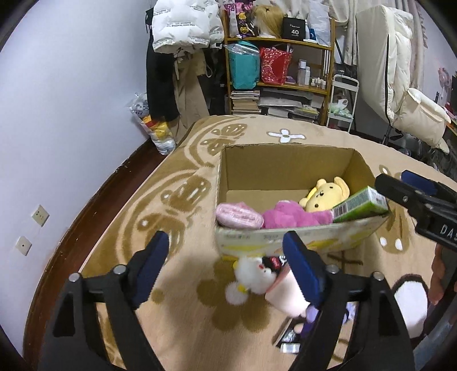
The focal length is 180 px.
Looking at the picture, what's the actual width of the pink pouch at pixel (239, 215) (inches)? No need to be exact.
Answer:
around 1 in
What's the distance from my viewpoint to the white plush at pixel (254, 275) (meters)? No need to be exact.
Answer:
around 0.20 m
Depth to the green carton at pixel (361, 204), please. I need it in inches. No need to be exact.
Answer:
around 7 in
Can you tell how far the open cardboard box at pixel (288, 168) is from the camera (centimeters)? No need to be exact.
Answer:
around 29 cm
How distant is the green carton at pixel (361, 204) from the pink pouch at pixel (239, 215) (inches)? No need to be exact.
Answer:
around 6 in
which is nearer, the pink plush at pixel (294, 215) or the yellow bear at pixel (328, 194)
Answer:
the pink plush
